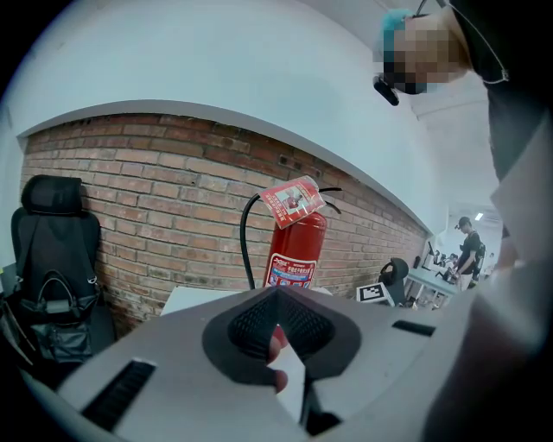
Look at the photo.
Prompt: So how far away from us is pixel 360,230 in this picture (millimetres)? Answer in JSON.
Response: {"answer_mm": 800}

Prompt: So how far away from us is pixel 371,307 in this picture (millimetres)? Answer in JSON.
Response: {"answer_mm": 61}

Prompt: So how far away from us is pixel 210,161 in this picture (millimetres)? Answer in JSON.
Response: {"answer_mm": 456}

Prompt: So how far away from us is pixel 154,225 in this picture (millimetres)? Answer in JSON.
Response: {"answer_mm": 410}

Prompt: So how far away from us is pixel 193,273 in this picture (millimetres)? Answer in JSON.
Response: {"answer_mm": 484}

Prompt: So how far away from us is pixel 199,223 in this picture (millimetres)? Answer in JSON.
Response: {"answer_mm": 473}

